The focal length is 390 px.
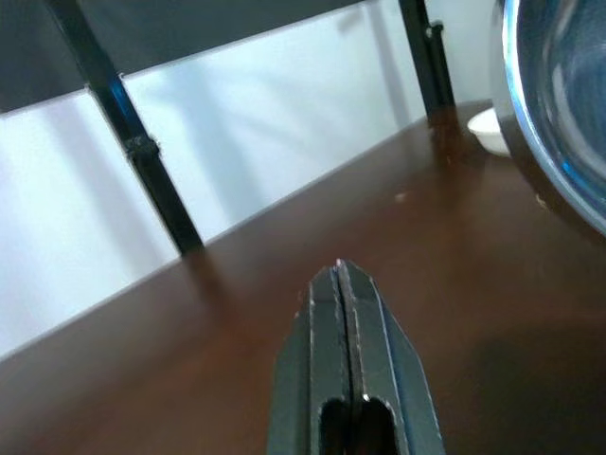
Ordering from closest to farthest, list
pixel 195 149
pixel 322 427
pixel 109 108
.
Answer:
pixel 322 427, pixel 109 108, pixel 195 149

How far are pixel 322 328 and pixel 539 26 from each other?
15.3 cm

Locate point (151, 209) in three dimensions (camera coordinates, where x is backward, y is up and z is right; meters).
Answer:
(-0.626, 0.027, -0.253)

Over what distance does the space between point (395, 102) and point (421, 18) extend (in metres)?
0.192

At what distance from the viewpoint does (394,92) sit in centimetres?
92.5

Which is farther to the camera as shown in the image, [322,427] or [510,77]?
[510,77]

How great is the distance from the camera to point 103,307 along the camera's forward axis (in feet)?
1.844

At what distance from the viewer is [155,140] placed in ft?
1.908

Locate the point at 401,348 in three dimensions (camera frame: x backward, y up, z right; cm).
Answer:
(-7.8, -2.4, 1.9)

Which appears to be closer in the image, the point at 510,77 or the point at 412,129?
the point at 510,77

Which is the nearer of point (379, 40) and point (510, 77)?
point (510, 77)

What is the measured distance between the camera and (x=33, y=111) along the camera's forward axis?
1.703 feet

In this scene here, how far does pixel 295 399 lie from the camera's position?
0.068 metres

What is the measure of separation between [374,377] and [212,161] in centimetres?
65.7

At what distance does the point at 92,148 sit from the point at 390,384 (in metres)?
0.615

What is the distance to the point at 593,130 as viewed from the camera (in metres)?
0.173

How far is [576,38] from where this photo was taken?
16.2 centimetres

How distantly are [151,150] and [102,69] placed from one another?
12.3 cm

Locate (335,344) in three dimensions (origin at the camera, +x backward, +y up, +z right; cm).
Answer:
(-7.5, -2.3, 0.6)

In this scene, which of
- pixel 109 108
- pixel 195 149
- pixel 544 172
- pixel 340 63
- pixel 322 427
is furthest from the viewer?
pixel 340 63

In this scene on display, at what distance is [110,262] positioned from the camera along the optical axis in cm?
60.2

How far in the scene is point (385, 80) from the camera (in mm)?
910
